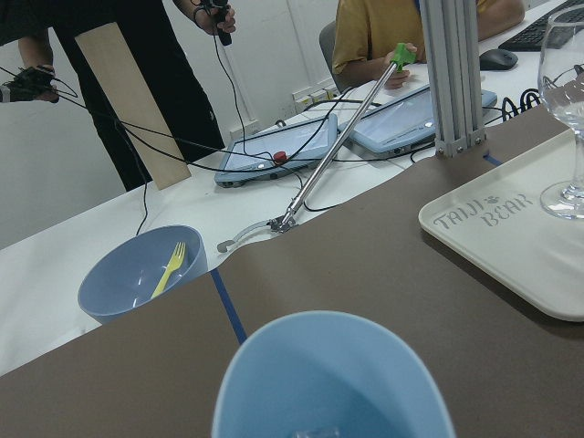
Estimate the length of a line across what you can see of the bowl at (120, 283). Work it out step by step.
True size: about 19.4 cm
Edges: (79, 300), (201, 239)
Size in the image = sqrt((201 - 79)^2 + (300 - 239)^2) = 136 px
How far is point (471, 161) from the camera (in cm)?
57.9
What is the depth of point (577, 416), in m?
0.291
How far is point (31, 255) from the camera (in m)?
1.004
